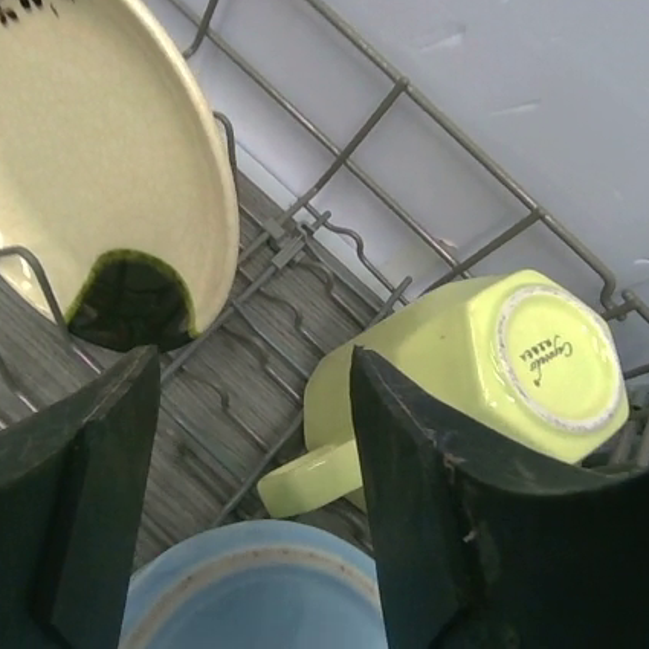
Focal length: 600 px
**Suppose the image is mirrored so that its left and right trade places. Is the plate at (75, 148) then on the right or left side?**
right

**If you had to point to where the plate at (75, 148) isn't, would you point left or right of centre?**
right

